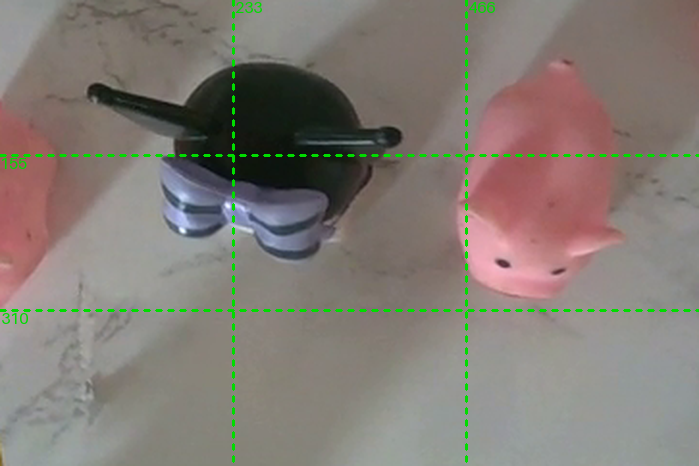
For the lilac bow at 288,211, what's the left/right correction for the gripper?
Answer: 1.2 cm to the left
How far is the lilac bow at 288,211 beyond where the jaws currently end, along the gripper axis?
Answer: 4.0 cm
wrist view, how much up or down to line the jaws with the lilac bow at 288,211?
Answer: 1.0 cm up
